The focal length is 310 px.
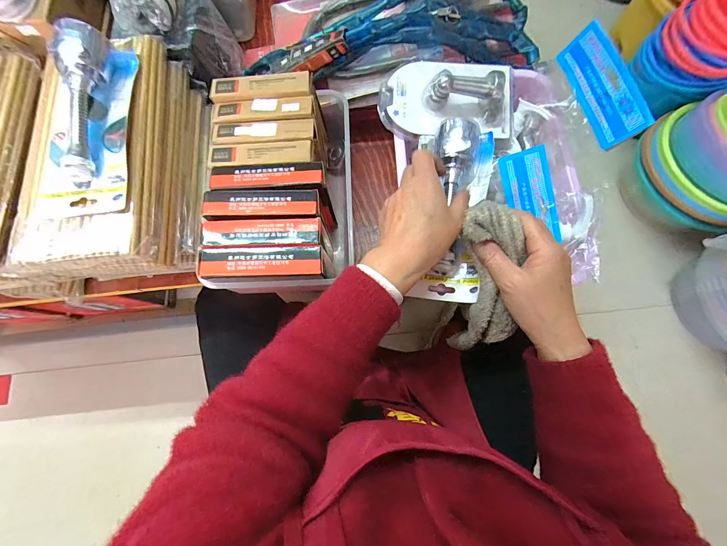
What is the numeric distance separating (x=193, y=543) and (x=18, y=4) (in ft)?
2.131

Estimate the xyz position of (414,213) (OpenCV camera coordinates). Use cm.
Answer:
(4.9, -5.7, 29.8)

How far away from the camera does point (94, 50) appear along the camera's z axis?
0.339m

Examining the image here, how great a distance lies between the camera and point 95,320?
917mm

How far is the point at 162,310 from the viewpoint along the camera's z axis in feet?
3.064

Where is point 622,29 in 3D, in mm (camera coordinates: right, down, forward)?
(879, -824, 1068)

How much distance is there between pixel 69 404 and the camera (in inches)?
34.93

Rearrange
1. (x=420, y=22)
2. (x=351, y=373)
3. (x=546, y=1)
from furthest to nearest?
(x=546, y=1) > (x=420, y=22) > (x=351, y=373)

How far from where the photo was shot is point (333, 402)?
0.255 m

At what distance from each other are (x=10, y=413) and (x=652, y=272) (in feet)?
6.141

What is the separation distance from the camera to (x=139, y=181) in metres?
0.342

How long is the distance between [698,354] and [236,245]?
1.238m

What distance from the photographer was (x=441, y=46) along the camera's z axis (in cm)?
41.6

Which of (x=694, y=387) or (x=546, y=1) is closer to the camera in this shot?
(x=694, y=387)

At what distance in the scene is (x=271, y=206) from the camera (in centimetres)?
35.5

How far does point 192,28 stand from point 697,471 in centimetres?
153.1

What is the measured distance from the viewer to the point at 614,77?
0.347 meters

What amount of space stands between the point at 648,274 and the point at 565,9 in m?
1.115

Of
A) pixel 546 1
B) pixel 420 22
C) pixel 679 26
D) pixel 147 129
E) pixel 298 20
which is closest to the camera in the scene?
pixel 147 129

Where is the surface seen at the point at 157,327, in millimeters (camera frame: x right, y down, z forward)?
(-608, 161, 930)

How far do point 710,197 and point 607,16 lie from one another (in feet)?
2.656

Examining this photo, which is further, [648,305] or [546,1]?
[546,1]

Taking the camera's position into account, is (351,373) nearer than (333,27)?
Yes
